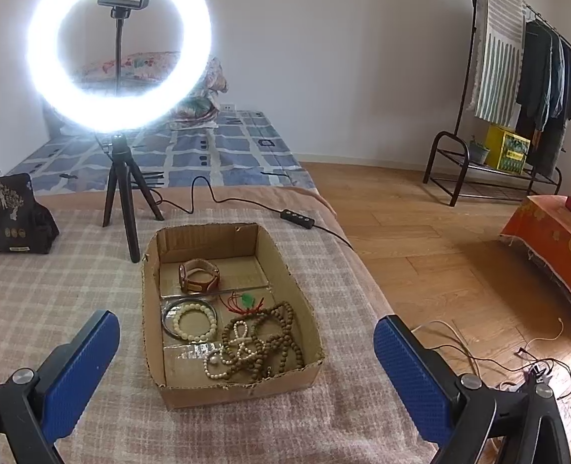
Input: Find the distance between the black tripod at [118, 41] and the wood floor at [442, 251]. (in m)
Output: Approximately 1.327 m
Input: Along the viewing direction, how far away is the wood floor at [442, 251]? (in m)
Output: Approximately 1.219 m
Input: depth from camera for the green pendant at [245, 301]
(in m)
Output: Approximately 0.405 m
